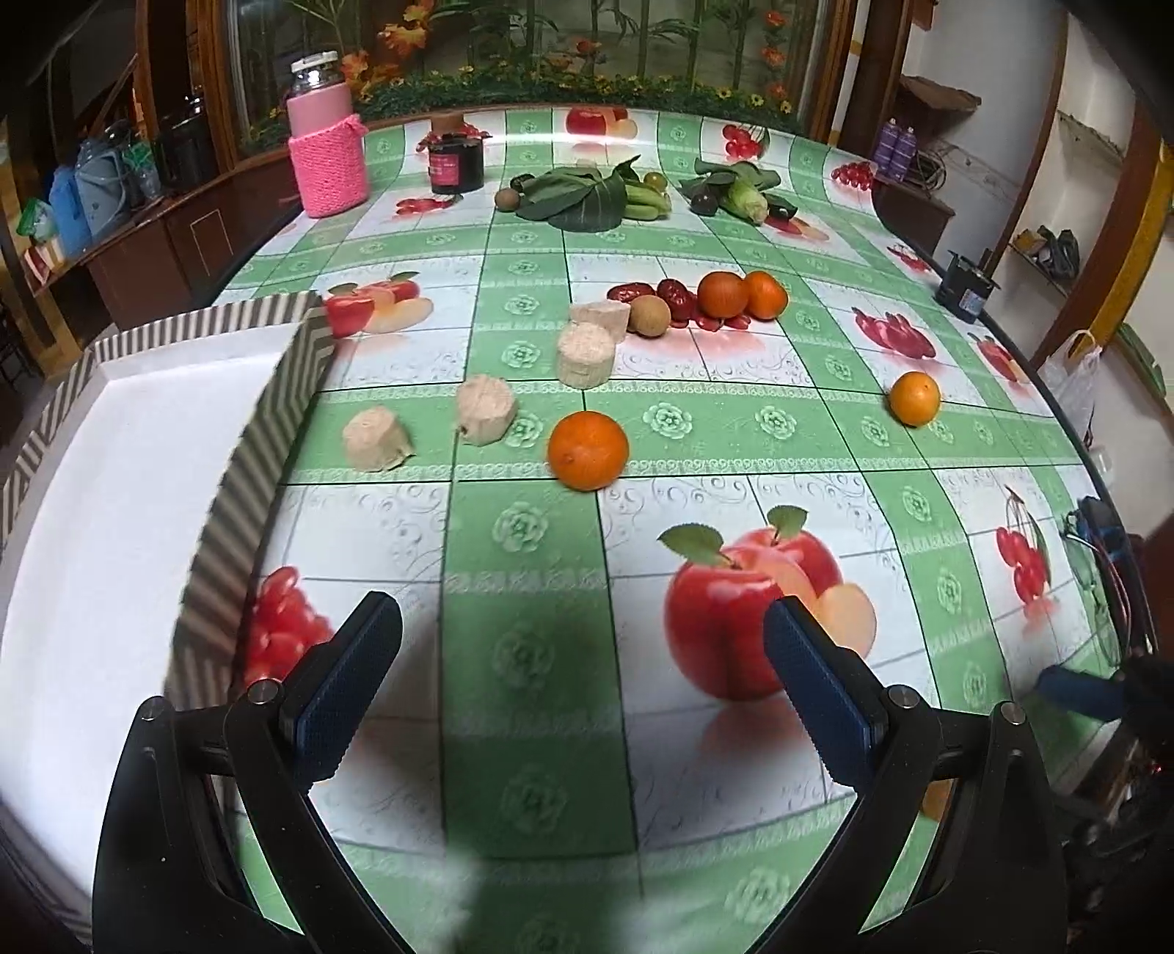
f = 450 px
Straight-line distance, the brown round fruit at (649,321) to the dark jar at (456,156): 30.9 centimetres.
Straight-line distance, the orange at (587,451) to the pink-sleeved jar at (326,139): 42.7 centimetres.
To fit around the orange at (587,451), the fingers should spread 3.1 centimetres.
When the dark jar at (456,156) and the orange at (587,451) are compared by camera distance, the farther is the dark jar.
